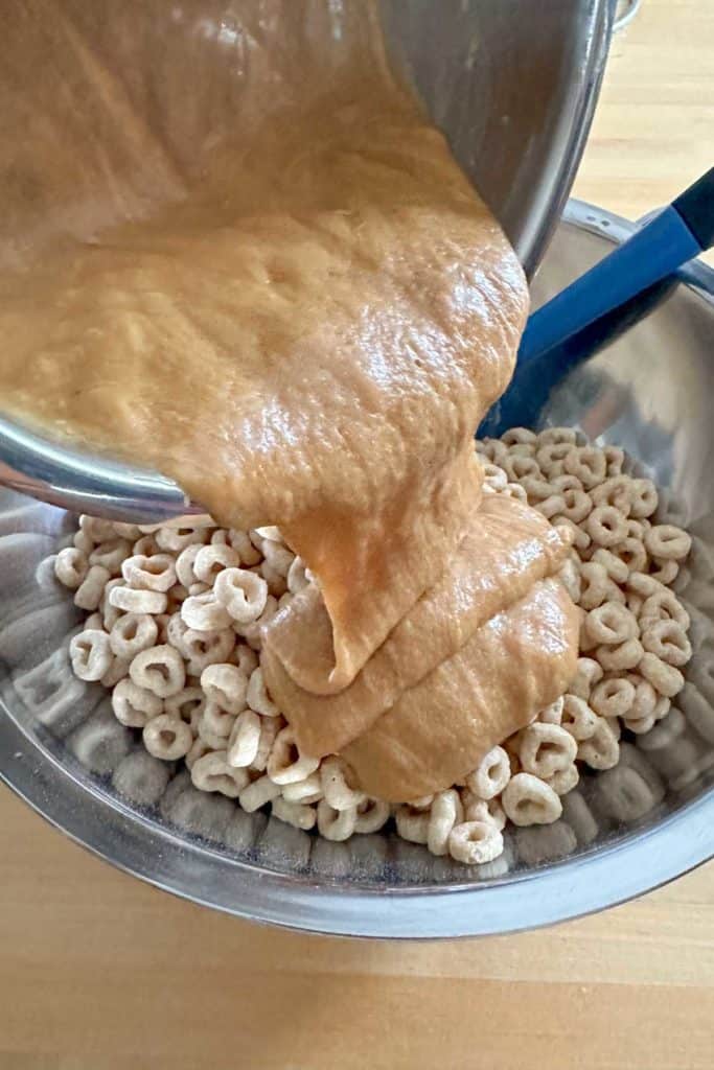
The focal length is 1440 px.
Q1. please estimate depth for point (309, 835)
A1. 13.4 inches

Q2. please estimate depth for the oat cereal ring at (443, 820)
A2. 13.2 inches

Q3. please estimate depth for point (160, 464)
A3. 10.6 inches

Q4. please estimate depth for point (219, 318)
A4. 11.2 inches

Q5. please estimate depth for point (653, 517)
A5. 15.5 inches

